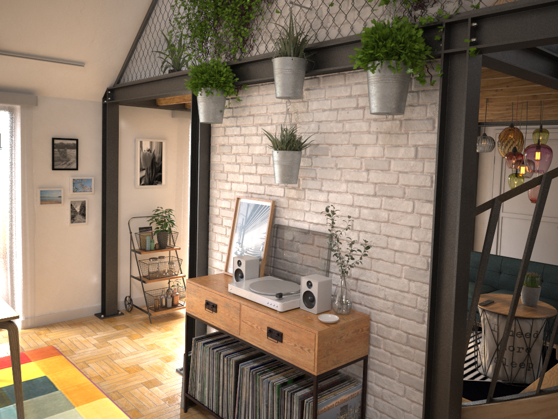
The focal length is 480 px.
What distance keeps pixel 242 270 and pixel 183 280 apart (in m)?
2.67

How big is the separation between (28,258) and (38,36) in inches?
85.2

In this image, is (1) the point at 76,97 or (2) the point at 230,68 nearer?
(2) the point at 230,68

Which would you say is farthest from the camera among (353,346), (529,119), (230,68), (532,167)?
(529,119)

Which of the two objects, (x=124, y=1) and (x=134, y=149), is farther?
(x=134, y=149)

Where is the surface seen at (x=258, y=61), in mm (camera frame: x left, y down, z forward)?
(147, -887, 3376)

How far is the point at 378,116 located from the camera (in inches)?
106

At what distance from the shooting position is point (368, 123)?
8.99 feet

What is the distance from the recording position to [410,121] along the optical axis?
8.33 ft

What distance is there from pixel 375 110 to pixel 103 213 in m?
3.89

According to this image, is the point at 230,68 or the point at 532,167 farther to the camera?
the point at 532,167

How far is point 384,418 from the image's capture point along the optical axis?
2707 mm

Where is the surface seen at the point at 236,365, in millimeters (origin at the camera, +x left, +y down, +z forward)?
(263, 1098, 3002)

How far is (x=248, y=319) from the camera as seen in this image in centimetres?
286

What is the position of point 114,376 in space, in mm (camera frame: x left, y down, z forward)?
(1348, 1534, 3948)

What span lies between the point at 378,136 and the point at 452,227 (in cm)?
66

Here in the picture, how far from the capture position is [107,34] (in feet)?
15.1

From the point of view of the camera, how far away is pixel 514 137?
4.28 m

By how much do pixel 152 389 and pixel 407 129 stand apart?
2.78 m

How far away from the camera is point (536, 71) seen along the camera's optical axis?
8.97ft

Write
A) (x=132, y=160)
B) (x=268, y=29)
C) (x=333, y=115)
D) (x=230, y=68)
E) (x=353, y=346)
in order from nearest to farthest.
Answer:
(x=353, y=346) < (x=333, y=115) < (x=268, y=29) < (x=230, y=68) < (x=132, y=160)

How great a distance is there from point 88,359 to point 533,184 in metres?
3.81

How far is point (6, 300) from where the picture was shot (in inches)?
186
